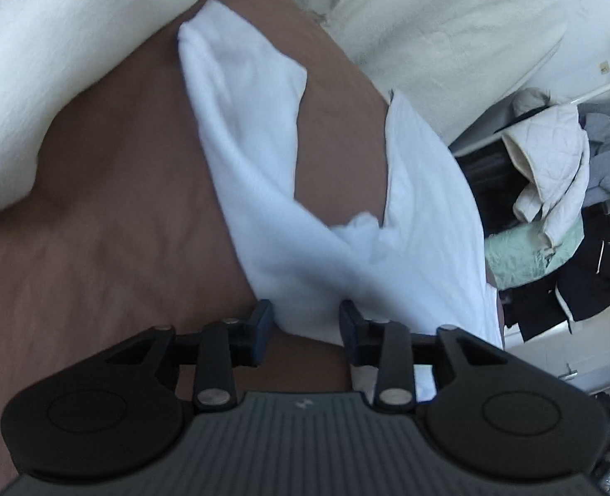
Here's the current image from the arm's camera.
Query: how much deeper in the frame is the spot at pixel (301,242) than the spot at pixel (388,445)
In inches, please. No need to be exact. Digits only.
Result: 4
Query: distance from camera to the spot at pixel (111,167) (inches)? No need to be exact. Digits only.
Result: 4
Query: What's the distance from my viewpoint to the spot at pixel (543,169) (inches)? No need to be exact. Digits only.
Result: 27
Query: Q: distance between the spot at pixel (301,242) and the spot at pixel (543,169) (inches)? No need to be exact. Digits only.
Result: 35
Query: distance the spot at pixel (111,167) and the spot at pixel (393,131)
In inches, please. No need to be exact. Digits only.
Result: 14
